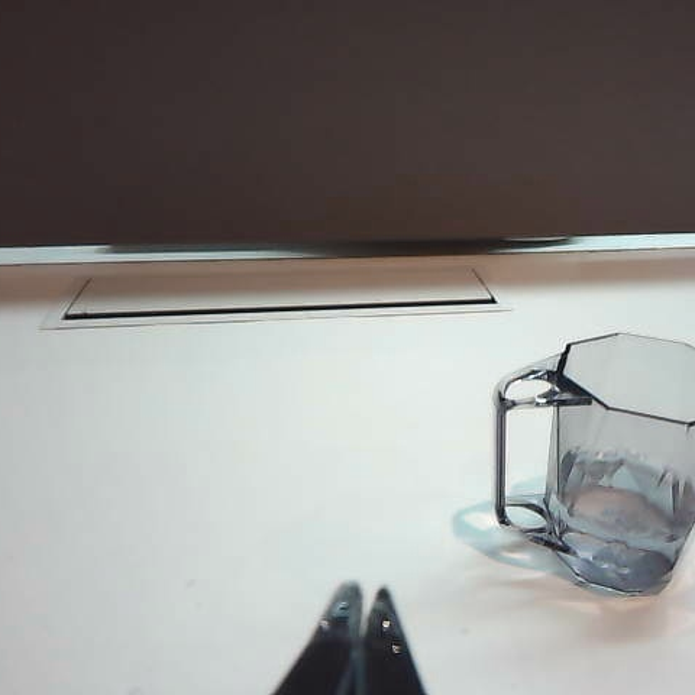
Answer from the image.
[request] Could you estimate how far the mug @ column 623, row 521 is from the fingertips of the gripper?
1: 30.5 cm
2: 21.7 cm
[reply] 2
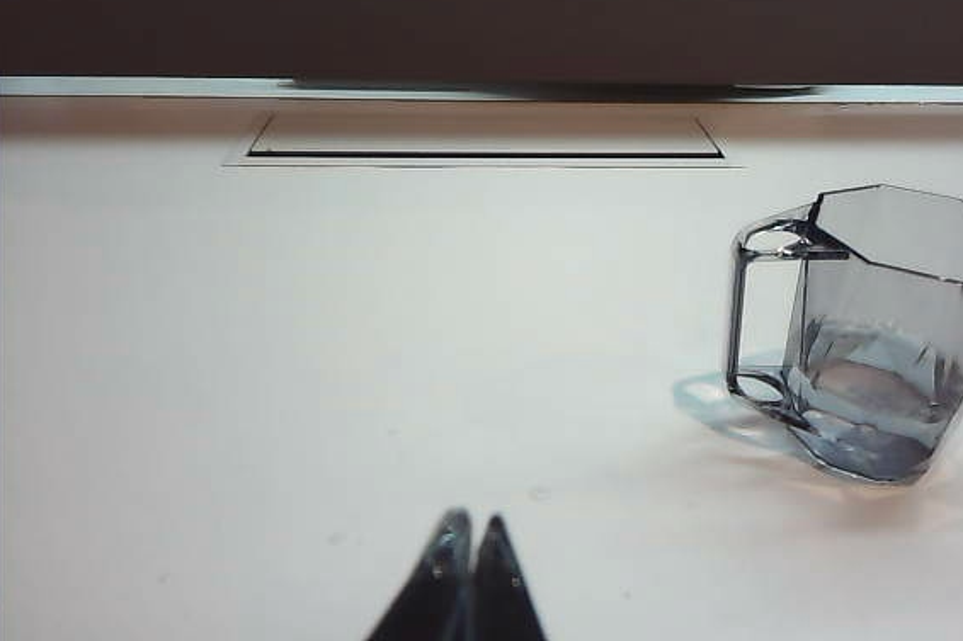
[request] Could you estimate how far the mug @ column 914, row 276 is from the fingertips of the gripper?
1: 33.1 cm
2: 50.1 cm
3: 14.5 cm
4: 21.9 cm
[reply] 4
